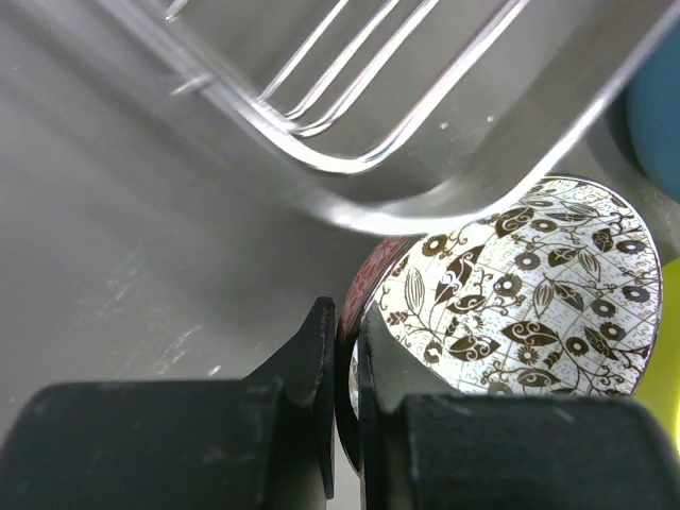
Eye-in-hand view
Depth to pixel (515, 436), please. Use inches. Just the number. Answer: 1.2
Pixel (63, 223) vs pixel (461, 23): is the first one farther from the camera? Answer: No.
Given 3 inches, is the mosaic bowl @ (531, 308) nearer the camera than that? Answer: No.
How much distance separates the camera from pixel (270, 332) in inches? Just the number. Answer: 6.3
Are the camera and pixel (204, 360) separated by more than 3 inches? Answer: Yes.
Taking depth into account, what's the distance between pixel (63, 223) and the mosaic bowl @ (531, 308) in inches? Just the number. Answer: 6.9
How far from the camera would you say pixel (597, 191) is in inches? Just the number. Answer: 4.7
